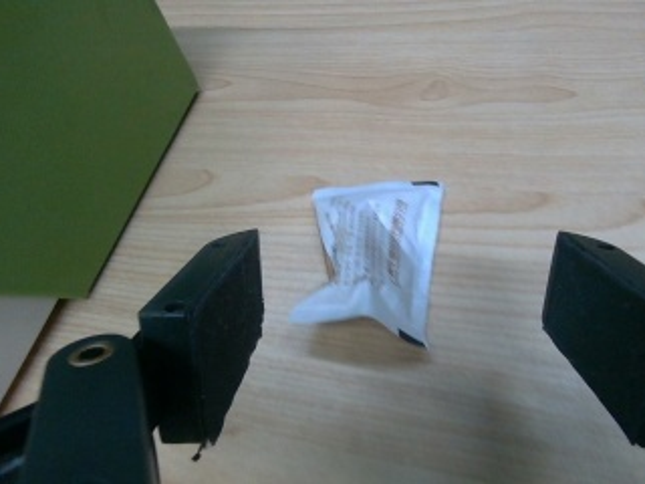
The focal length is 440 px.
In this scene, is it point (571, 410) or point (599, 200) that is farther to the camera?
point (599, 200)

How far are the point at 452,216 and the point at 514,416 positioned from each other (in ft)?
0.23

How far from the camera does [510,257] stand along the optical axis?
0.14 m

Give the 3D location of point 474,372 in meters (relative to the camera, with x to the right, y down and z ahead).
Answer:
(0.044, 0.038, 0.123)

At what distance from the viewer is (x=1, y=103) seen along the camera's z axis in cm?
13.6

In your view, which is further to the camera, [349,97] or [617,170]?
[349,97]

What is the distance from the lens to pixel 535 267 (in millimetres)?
137

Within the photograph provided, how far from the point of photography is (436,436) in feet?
0.38

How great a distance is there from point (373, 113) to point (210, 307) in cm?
14.4

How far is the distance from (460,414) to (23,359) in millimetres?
142

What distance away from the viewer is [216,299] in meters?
0.08

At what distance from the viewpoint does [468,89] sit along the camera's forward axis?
0.624ft

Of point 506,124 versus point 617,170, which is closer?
point 617,170

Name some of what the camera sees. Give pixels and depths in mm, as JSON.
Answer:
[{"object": "pale wood-grain table", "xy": [557, 111], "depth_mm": 171}, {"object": "small white sachet", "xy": [379, 263], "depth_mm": 135}]

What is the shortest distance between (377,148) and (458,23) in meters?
0.10

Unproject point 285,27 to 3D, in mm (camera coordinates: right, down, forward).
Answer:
(-21, -122, 251)

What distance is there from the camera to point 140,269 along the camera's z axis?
17.2 cm

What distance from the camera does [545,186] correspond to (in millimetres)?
153
